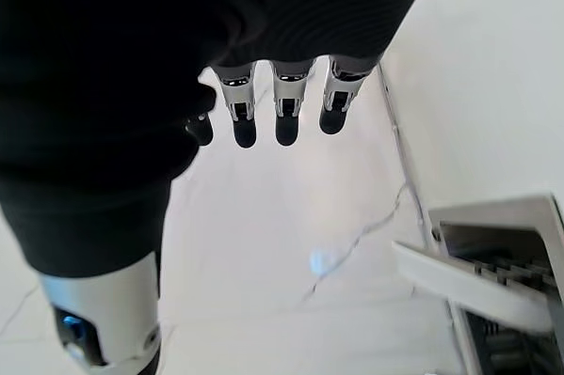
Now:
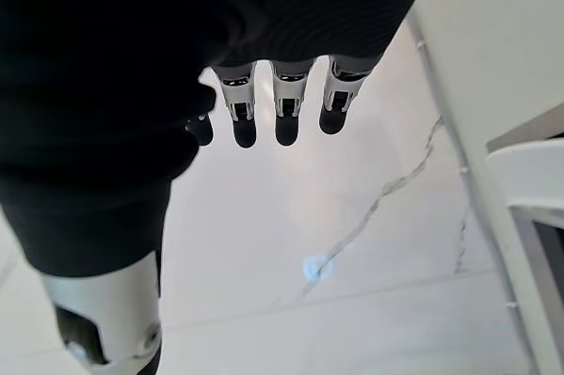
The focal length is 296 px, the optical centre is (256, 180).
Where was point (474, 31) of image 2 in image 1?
[420, 133]
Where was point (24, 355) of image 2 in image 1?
hidden
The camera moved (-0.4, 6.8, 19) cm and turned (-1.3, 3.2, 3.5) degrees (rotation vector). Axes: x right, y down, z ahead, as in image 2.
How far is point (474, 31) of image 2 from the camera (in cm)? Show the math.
Match in image 1: (420, 133)
Lens distortion: small
With the camera's turn undone = (420, 133) rotated by (1.3, -3.2, -3.5) degrees = (396, 118)
Disparity in y = 118 − 31 = 87 px
Pixels from centre = 118 − 180 = -62 px
Depth = (focal length × move down − pixels from centre × move ahead) ÷ disparity = (296 × 6.8 − (-62) × 19) ÷ 87 = (2012.8 − (-1178)) ÷ 87 = 3190.8 ÷ 87 = 36.7 cm
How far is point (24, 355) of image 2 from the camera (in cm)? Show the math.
Match in image 1: hidden, so can't triangulate
Estimated depth ≈ 54.4 cm
